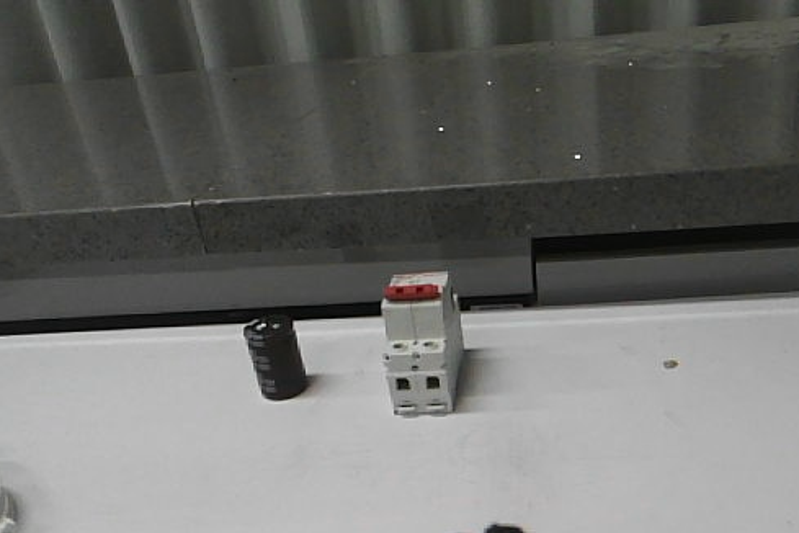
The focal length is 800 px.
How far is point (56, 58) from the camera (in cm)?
109.0
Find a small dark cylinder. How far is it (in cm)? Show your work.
Pixel: (272, 339)
Endpoints: (264, 318), (288, 398)
Apparent size = √((288 - 264)² + (398 - 318)²) = 84 px
Real size ≈ 5.1 cm
Distance from the camera = focal length × real size / apparent size = 800 × 5.1 / 84 = 48.6 cm
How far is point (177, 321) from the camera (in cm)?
62.2
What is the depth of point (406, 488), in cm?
41.7
